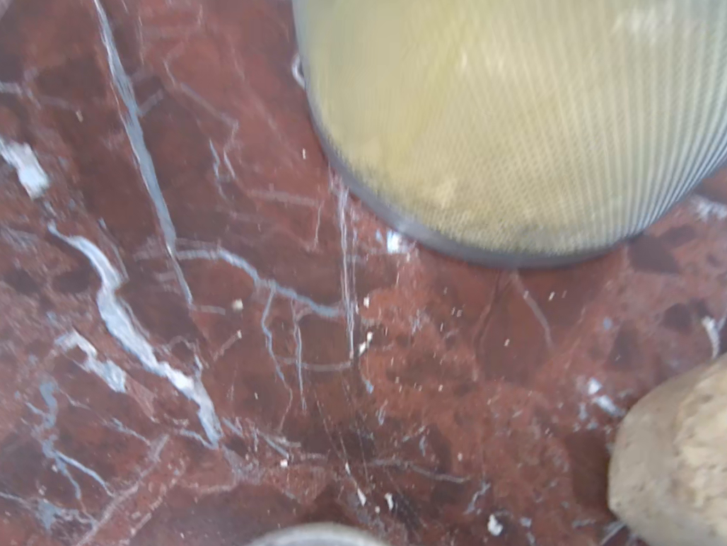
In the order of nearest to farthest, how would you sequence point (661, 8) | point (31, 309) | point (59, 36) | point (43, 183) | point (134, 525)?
point (661, 8)
point (134, 525)
point (31, 309)
point (43, 183)
point (59, 36)

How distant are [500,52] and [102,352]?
185 millimetres

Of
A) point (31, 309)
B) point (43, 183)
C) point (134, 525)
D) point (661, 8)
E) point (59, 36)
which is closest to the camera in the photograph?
point (661, 8)

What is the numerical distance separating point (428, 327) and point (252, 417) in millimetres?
85

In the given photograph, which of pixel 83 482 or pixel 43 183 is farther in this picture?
pixel 43 183

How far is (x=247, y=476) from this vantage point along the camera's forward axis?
18.4cm

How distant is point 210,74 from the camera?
0.27 m

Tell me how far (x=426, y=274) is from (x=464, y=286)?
1.9 centimetres

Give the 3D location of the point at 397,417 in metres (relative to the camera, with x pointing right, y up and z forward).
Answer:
(0.014, -0.057, 0.198)

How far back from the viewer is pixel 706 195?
0.26 m

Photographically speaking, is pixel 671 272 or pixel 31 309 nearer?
pixel 31 309

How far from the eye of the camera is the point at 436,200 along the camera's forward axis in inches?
8.01

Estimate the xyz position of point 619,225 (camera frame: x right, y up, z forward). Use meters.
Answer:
(0.111, 0.018, 0.208)

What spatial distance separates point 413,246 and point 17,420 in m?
0.18

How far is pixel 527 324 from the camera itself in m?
0.22

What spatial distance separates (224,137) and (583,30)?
0.18m

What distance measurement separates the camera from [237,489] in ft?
0.60

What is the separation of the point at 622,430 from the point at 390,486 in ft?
0.32

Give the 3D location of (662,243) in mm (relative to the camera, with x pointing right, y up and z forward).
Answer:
(151, 13, 243)

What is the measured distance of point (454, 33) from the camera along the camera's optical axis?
13.9cm

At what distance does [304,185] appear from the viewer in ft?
0.80

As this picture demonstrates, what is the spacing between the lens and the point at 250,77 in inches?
10.66

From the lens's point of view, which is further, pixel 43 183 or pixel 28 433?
pixel 43 183
